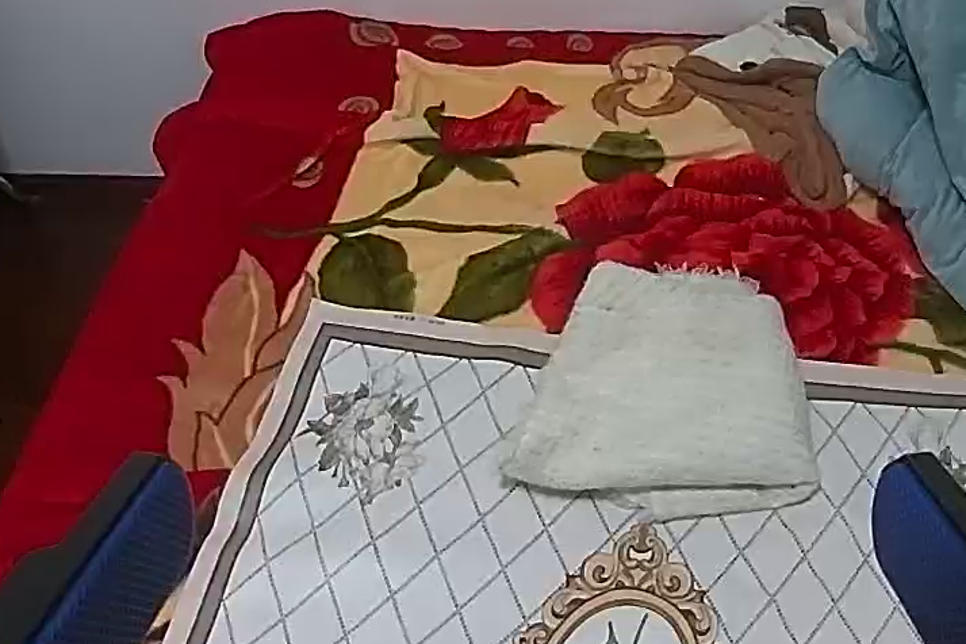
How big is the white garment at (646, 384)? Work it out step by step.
Physical size ≈ 26.9 cm
Edges: (550, 360), (810, 425)
Apparent size = √((810 − 550)² + (425 − 360)²) = 268 px
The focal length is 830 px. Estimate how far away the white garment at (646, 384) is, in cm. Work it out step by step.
Depth = focal length × physical size ÷ apparent size = 830 × 26.9 ÷ 268 = 83.3 cm
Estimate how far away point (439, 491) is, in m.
0.78
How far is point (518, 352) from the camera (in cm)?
90.8
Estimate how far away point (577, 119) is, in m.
1.20
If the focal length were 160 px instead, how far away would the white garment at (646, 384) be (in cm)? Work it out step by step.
Depth = focal length × physical size ÷ apparent size = 160 × 26.9 ÷ 268 = 16.1 cm
